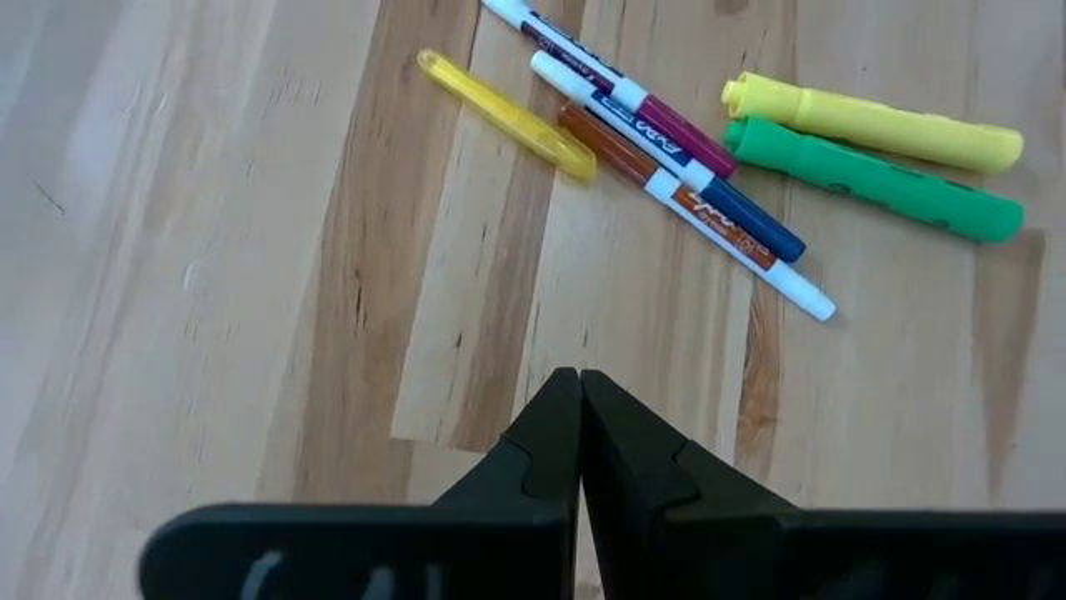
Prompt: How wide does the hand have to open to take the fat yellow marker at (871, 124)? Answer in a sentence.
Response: The width of the fat yellow marker at (871, 124) is 18 mm.

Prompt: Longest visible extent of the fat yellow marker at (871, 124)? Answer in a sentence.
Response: The object referred to as the fat yellow marker at (871, 124) is roughly 125 mm long.

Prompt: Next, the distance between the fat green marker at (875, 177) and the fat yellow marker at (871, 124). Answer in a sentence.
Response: The real-world distance between the fat green marker at (875, 177) and the fat yellow marker at (871, 124) is approximately 23 mm.

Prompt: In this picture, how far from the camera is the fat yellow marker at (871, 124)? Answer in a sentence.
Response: The distance between the camera and the fat yellow marker at (871, 124) comes out to 220 mm.

